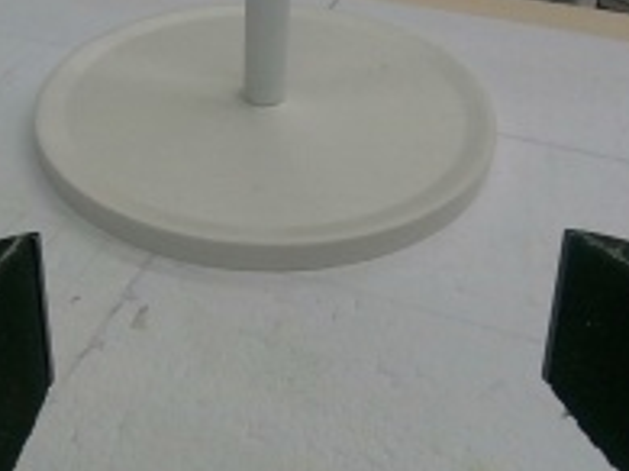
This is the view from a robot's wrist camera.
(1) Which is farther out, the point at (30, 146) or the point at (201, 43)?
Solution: point at (201, 43)
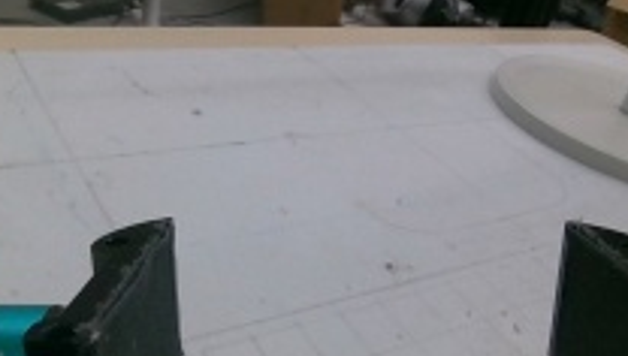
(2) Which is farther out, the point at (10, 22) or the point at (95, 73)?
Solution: point at (10, 22)
